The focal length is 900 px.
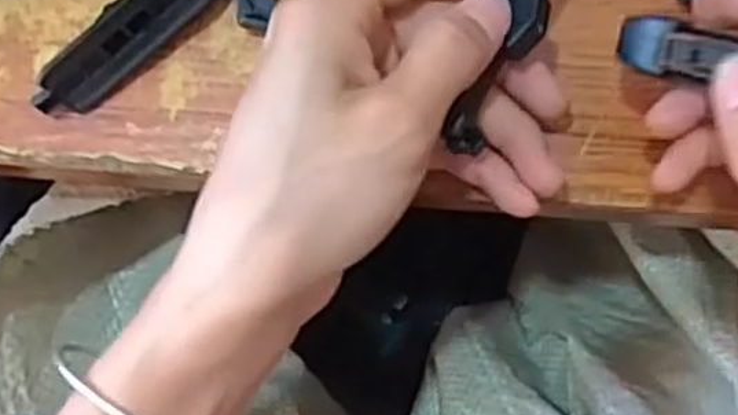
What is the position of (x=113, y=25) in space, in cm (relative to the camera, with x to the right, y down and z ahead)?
(-7.7, -5.5, 28.5)

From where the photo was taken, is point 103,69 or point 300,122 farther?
point 103,69

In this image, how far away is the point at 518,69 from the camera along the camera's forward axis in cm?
27.1

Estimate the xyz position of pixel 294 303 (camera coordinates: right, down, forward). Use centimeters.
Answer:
(-1.9, 2.5, 23.4)

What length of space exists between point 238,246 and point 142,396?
47 millimetres

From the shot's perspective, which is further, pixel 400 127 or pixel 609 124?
pixel 609 124

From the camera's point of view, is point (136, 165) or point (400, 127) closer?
point (400, 127)

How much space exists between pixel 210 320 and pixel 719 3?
16.0 centimetres

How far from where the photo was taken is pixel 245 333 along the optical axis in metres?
0.231

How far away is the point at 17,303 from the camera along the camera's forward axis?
1.211 feet

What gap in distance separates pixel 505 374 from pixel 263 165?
0.233 meters

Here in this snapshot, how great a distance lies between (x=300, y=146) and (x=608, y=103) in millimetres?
120

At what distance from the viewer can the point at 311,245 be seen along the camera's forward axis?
8.74 inches

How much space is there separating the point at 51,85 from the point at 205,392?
0.364ft

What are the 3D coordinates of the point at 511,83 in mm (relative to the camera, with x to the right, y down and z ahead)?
(44, -38, 272)

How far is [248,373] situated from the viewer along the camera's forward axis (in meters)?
0.245

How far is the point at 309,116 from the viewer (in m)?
0.224

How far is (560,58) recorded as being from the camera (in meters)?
0.297

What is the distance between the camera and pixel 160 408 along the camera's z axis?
0.234 meters

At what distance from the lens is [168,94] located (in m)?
0.297

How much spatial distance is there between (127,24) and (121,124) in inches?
1.27
